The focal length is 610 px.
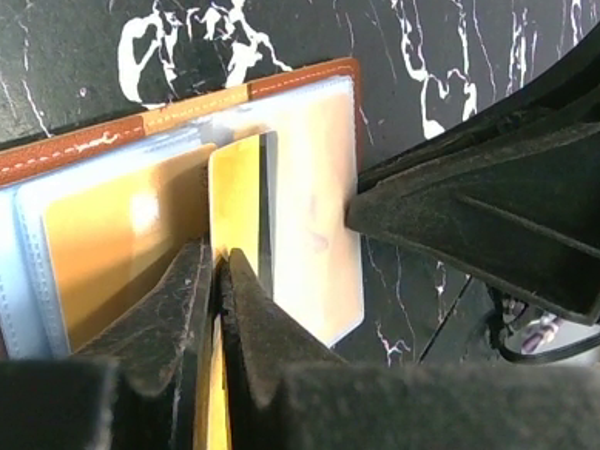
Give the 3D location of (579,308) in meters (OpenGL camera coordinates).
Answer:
(0.084, -0.025, -0.196)

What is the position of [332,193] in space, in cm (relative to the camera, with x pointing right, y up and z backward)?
(1.0, 1.1, -20.5)

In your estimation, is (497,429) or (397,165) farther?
(397,165)

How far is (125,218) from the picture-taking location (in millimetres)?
133

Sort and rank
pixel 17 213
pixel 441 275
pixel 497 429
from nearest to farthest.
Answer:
pixel 497 429, pixel 17 213, pixel 441 275

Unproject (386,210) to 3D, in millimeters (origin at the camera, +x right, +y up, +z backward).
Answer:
(28, 5, -205)

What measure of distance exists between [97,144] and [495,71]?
0.28 m

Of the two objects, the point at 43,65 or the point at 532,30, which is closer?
the point at 43,65

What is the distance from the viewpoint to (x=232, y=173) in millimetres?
156

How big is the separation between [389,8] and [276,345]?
18.5 centimetres

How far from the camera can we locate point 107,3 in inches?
5.16

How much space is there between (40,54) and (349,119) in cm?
11.2

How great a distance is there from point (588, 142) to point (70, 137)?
0.14 meters

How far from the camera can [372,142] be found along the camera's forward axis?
0.24 meters

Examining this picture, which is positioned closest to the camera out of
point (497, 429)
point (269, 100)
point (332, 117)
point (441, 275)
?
point (497, 429)

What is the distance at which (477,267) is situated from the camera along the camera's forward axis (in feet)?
0.67

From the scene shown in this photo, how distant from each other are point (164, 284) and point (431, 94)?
0.656 ft

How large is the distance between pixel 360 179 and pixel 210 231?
0.259ft

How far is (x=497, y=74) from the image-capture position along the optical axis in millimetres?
350

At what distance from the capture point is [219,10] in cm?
16.1

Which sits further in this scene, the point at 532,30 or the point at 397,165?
the point at 532,30

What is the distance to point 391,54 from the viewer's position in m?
0.24

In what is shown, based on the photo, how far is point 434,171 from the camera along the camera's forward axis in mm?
194
